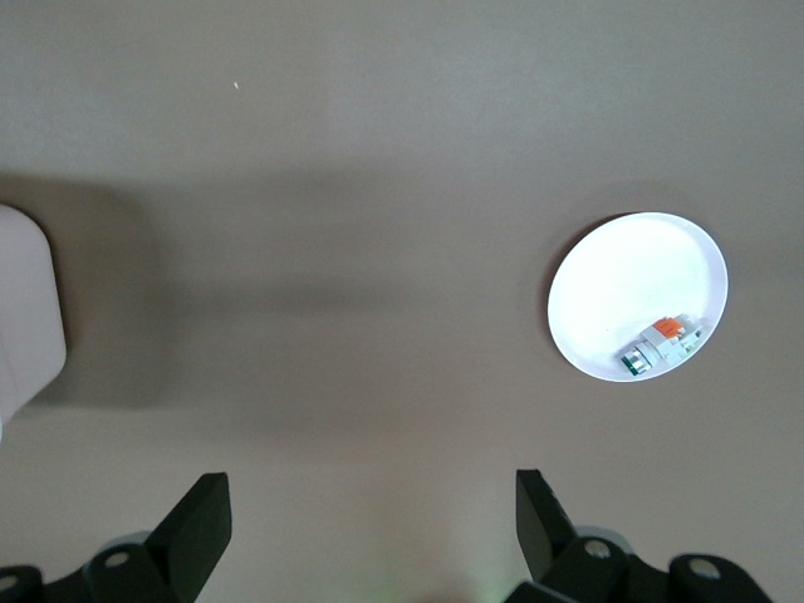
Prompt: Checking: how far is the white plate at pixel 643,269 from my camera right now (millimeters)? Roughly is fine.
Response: The z-distance from the camera to the white plate at pixel 643,269 is 502 millimeters.

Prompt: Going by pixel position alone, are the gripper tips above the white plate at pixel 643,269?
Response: No.

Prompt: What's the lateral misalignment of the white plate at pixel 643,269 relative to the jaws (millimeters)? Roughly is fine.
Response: To line the gripper up with the white plate at pixel 643,269, it needs to move 262 millimeters to the right.

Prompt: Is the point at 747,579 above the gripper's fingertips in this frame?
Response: No.

